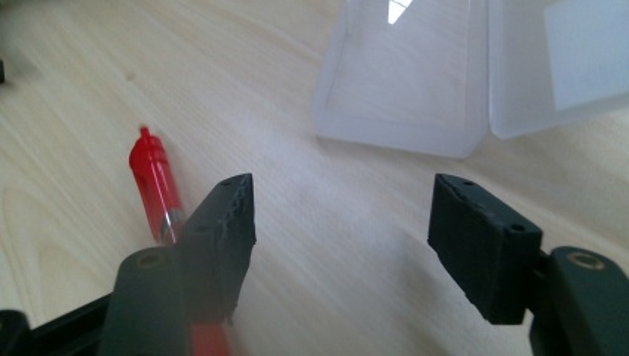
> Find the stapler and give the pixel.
I can't find the stapler in this picture.
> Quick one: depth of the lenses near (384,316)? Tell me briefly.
The camera can't see the lenses from here.
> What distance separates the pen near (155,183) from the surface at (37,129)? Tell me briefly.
Roughly 9.0 cm.
